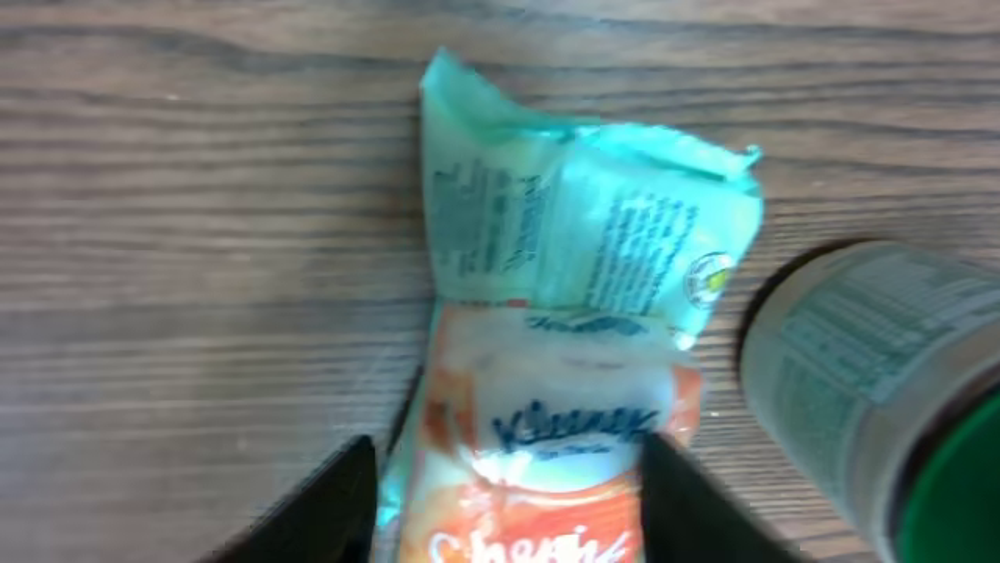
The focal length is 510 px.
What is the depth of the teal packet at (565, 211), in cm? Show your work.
True size ≈ 6.8 cm
Edges: (423, 167), (735, 265)
Size in the image = √((735 - 423)² + (265 - 167)²) = 327 px
Distance from the camera = focal length · true size / size in the image = 510 · 6.8 / 327 = 10.6 cm
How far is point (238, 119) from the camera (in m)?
0.121
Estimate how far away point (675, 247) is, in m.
0.102
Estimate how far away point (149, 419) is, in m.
0.147
